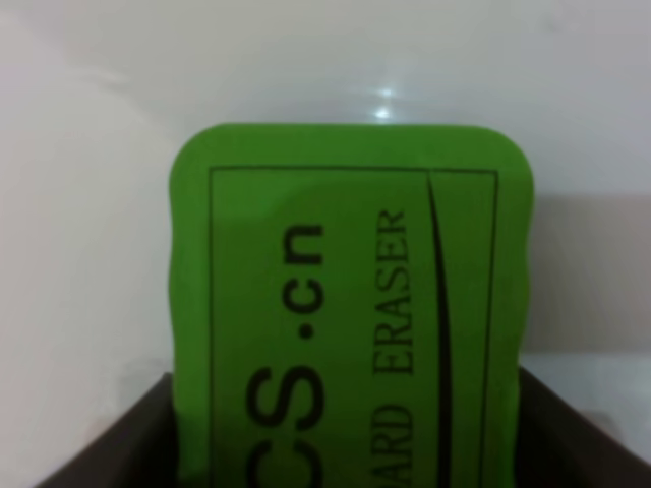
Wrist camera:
- the point at (137, 112) minus the eraser at pixel (351, 306) depth (cm): 3.4
- farther of the point at (405, 66) and the point at (279, 220): point at (405, 66)
